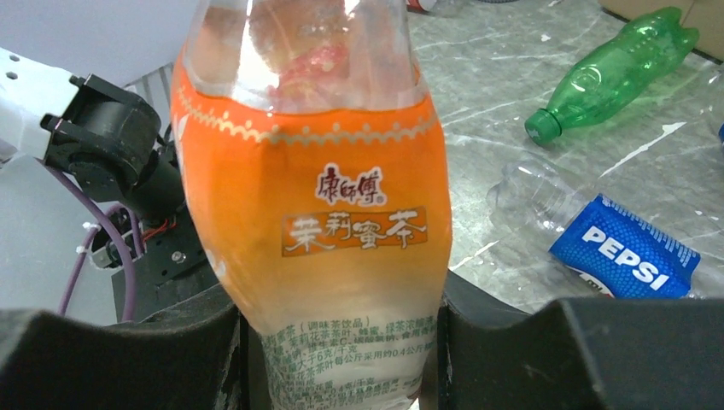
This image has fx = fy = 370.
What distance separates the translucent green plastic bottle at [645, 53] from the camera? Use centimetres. 31.9 cm
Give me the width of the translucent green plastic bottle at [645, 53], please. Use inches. 2.2 in
